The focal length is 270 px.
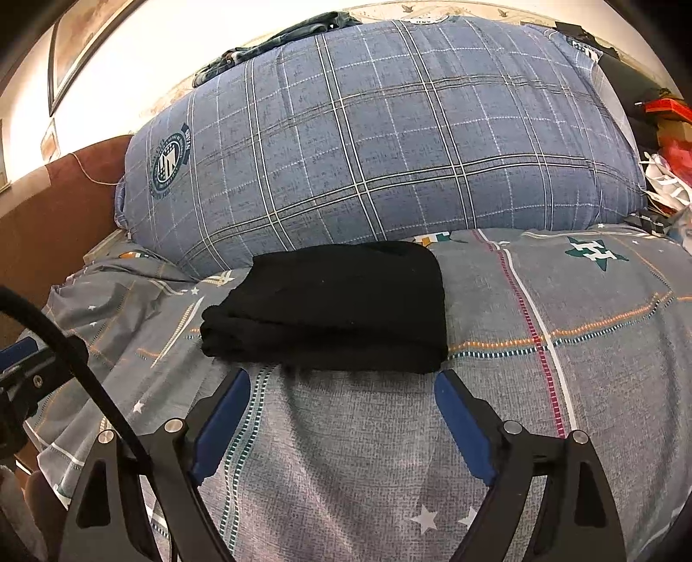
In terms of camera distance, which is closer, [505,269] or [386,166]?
[505,269]

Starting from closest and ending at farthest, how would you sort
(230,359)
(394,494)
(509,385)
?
(394,494) < (509,385) < (230,359)

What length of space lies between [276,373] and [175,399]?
12.1cm

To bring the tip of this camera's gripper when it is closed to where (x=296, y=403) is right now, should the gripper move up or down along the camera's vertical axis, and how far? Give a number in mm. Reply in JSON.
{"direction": "down", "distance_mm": 42}

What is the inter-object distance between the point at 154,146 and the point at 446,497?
0.766 m

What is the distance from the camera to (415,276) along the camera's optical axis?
212mm

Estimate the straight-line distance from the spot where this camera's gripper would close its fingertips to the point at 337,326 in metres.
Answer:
0.048

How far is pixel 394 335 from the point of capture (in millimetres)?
167

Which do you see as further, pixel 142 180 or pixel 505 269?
pixel 142 180

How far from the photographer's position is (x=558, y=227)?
342mm

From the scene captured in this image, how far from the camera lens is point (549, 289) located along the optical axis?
0.203 m

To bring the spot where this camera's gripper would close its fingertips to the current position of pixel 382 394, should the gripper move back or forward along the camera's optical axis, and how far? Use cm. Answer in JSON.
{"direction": "forward", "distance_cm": 4.7}

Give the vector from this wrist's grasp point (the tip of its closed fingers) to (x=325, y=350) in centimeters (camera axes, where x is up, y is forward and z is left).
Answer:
(0.1, 5.0, 1.2)

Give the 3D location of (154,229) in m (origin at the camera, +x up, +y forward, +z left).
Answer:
(0.160, 0.492, 0.434)

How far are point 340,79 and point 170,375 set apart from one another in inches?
19.67

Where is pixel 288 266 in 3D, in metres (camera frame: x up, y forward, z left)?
(0.031, 0.252, 0.051)

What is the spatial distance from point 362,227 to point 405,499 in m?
0.382

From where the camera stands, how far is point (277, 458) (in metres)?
0.152

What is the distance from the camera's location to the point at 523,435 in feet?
0.201

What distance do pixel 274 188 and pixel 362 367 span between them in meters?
0.361

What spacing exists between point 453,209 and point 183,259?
1.771ft

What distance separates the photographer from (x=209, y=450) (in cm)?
6.7

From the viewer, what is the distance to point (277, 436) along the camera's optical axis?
0.544ft

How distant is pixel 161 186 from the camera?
460mm

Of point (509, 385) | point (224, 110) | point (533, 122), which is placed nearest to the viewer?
point (509, 385)

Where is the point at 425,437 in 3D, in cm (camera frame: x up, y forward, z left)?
(-8.5, 14.2, -5.2)

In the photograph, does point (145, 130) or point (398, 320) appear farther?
point (145, 130)
